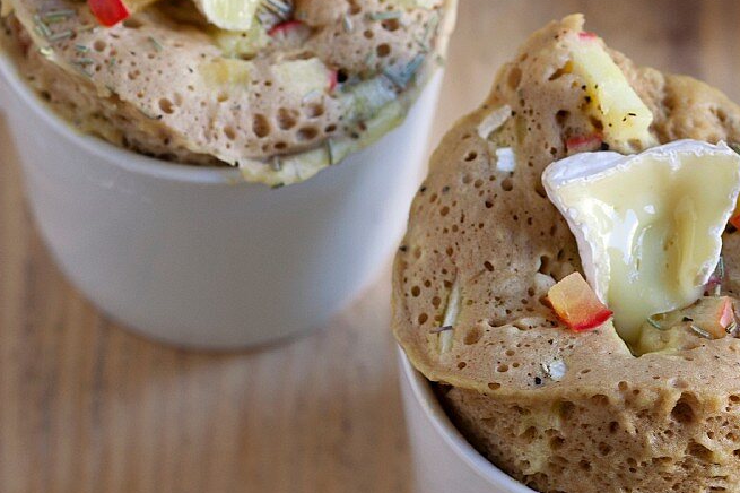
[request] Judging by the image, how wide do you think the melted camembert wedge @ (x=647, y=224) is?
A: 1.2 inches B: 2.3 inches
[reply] A
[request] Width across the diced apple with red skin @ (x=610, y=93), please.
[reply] 0.3 inches
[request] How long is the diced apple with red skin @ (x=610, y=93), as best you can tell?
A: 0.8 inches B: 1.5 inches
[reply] A
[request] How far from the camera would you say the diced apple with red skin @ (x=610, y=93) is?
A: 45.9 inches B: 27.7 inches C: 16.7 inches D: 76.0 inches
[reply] C
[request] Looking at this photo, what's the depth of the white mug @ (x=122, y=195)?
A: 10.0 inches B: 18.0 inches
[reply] B
